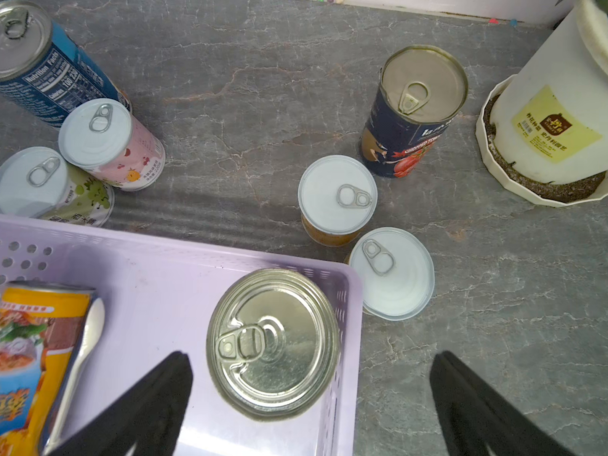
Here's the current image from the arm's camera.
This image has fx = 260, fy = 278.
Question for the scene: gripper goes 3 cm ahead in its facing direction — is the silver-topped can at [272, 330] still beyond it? Yes.
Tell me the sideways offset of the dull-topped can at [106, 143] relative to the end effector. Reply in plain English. 20.6 cm left, more or less.
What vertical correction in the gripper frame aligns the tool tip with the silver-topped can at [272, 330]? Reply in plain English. Shift 4.4 cm down.
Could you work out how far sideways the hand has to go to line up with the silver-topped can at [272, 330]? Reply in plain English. About 2.4 cm left.
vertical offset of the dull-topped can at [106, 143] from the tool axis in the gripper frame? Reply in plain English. I'd say 3.9 cm up.
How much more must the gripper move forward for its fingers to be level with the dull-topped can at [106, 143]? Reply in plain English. 20.2 cm along the approach axis.
